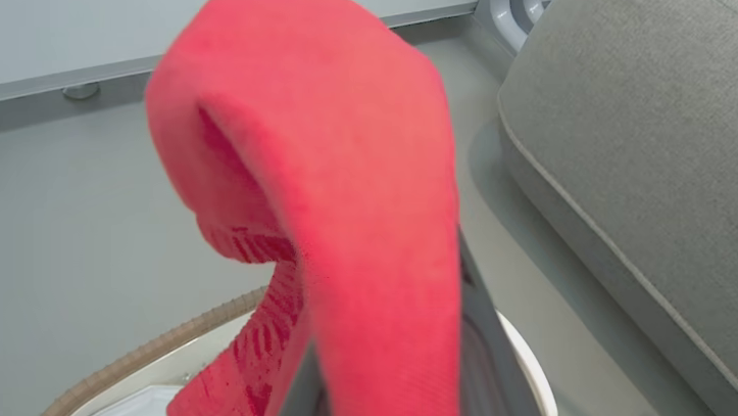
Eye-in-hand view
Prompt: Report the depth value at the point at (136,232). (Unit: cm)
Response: It's 51 centimeters away.

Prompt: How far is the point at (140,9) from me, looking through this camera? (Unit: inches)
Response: Somewhere near 19 inches.

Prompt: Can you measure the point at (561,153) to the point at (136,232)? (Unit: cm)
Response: It comes to 42 centimeters.

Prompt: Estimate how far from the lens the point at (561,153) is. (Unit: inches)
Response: About 18 inches from the camera.

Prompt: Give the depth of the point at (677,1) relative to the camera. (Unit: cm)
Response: 36 centimeters.

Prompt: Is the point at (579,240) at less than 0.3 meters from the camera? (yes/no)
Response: No

